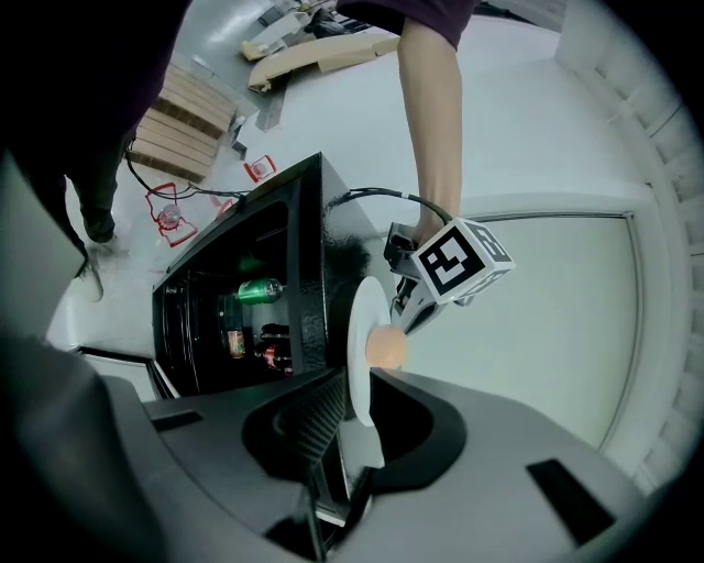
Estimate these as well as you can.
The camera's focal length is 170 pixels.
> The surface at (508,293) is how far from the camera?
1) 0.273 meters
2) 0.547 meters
2) 0.547 meters
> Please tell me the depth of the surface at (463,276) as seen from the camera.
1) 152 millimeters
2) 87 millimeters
1) 152 millimeters
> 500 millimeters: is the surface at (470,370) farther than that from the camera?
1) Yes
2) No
1) Yes
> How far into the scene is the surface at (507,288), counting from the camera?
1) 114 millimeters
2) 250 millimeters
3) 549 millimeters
3) 549 millimeters
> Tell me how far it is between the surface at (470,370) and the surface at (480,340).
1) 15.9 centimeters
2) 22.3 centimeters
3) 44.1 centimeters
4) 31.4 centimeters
1) 15.9 centimeters
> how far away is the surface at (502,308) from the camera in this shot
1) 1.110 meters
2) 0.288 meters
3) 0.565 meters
3) 0.565 meters
